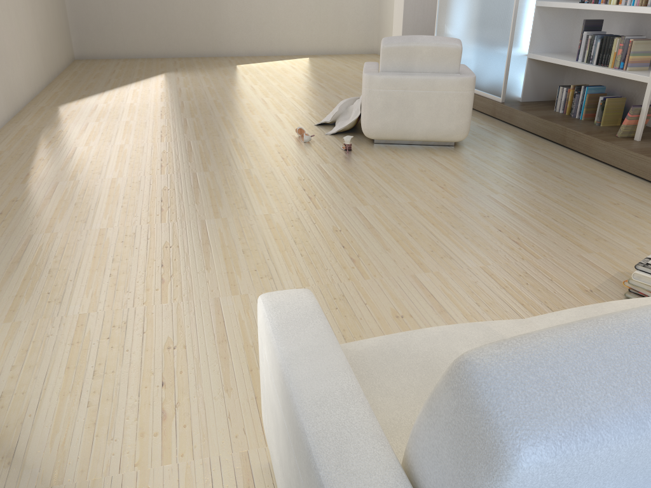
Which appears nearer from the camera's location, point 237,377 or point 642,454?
point 642,454

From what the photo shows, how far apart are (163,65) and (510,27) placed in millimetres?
5764

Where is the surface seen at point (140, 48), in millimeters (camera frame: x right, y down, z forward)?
(-3193, -3368, 9714)

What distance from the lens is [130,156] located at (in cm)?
433

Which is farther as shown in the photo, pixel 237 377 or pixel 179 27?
pixel 179 27

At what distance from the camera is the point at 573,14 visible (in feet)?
17.8

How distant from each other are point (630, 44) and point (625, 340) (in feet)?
14.7

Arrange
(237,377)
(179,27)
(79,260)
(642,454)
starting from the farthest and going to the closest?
(179,27) > (79,260) > (237,377) > (642,454)

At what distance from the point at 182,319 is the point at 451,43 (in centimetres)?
319

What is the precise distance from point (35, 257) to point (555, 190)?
3.13 m

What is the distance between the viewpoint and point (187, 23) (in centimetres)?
974

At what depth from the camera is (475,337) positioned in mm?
1491

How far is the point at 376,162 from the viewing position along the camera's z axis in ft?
14.0

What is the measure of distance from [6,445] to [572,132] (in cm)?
443

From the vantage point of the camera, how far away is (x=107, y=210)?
3.31 metres

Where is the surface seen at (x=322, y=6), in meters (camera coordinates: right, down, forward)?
(-0.05, -4.30, 10.19)

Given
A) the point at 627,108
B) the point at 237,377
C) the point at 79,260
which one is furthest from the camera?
the point at 627,108

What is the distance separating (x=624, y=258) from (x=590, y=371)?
2471mm

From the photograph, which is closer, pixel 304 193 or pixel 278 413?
pixel 278 413

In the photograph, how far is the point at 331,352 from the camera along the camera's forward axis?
3.63ft

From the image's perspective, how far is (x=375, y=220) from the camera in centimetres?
322

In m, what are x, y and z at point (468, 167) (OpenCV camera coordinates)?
(1.06, -0.57, 4.17)

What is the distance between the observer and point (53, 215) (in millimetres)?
3242
